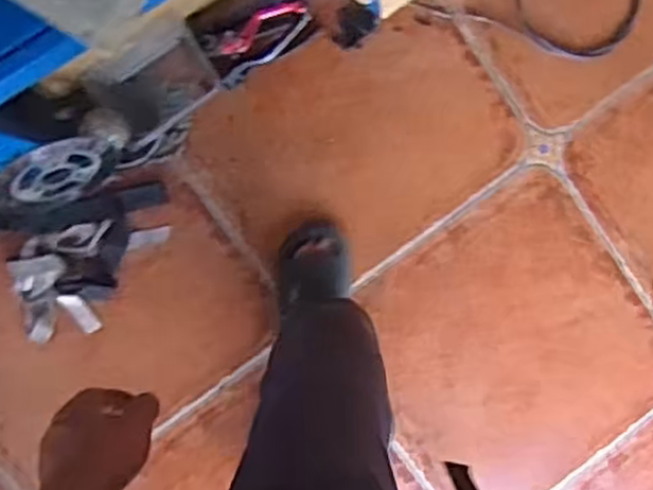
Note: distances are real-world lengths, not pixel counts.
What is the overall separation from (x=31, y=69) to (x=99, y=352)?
1.729 feet

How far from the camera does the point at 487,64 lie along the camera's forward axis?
1203 mm

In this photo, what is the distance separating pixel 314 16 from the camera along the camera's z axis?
3.957 feet

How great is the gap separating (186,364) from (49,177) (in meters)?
0.334

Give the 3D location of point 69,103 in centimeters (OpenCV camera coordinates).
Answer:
(-35.2, -19.9, 116.8)

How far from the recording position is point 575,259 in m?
1.204

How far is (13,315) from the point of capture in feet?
3.966

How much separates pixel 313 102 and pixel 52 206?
1.321 ft

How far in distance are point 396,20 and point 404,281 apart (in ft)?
1.356

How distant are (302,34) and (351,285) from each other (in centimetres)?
39.1

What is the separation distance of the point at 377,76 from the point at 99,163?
0.423 metres

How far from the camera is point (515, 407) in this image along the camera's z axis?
48.18 inches

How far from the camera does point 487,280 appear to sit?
121.3 cm

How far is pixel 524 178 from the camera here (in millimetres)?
1203

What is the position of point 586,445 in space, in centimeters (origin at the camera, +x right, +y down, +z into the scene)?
(44.2, 34.2, 121.1)

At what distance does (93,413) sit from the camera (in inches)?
22.10

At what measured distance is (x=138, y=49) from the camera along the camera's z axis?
45.62 inches

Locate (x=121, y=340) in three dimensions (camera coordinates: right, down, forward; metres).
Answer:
(-0.302, 0.150, 1.233)
